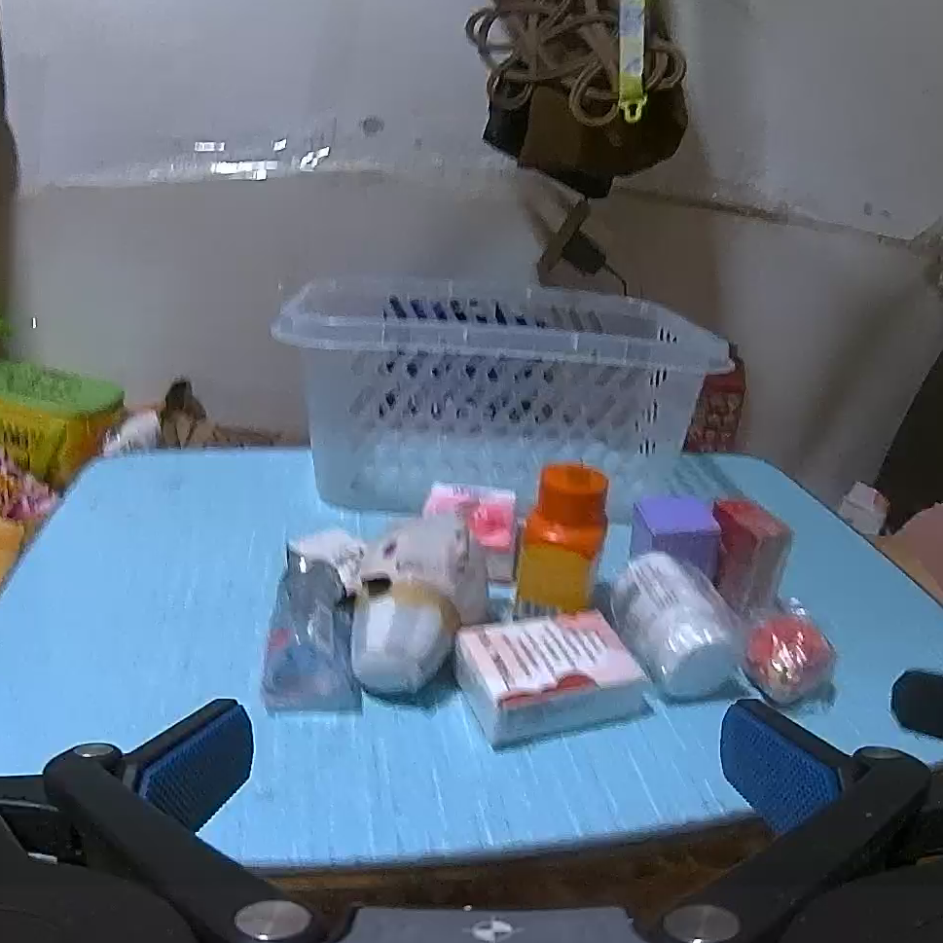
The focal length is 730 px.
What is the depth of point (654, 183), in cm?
107.4
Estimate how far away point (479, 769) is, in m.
0.273
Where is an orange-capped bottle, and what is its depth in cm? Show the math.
Location: (563, 532)
Edge pixels: (524, 534), (599, 552)
Size in the image = √((599 - 524)² + (552 - 534)²) = 77 px
Actual size ≈ 3.6 cm
Depth = focal length · actual size / size in the image = 730 · 3.6 / 77 = 34.1 cm
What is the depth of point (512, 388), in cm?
41.8
